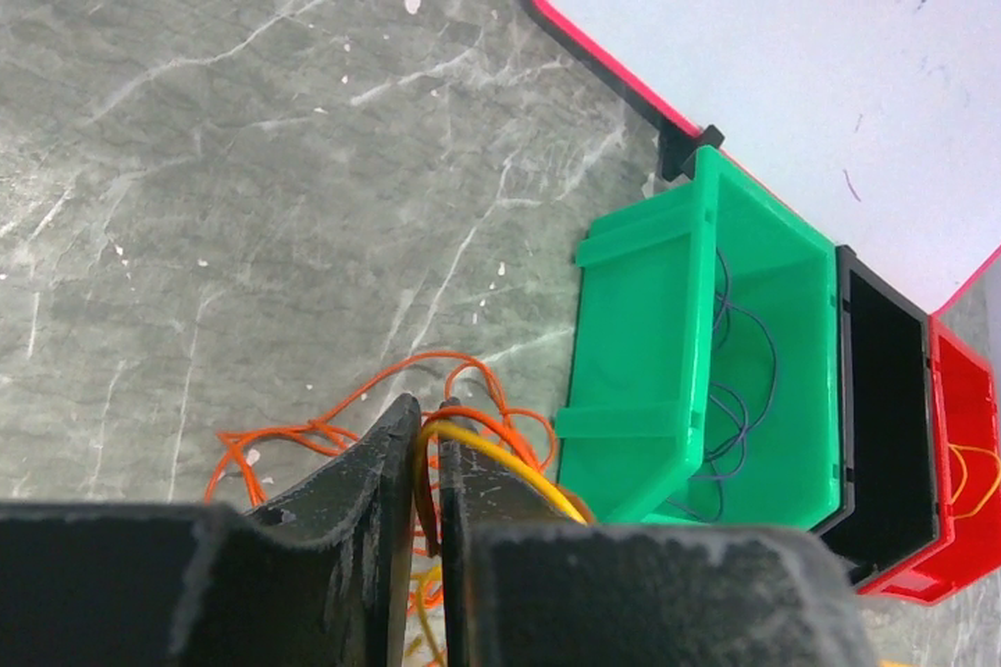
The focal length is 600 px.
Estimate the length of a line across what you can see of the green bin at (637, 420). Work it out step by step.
Real span ≈ 13.2 cm
Edge pixels: (577, 332), (836, 341)
Apparent span = √((836 − 577)² + (341 − 332)²) = 259 px
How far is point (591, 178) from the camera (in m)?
0.34
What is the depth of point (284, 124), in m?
0.24
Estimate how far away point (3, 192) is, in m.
0.18
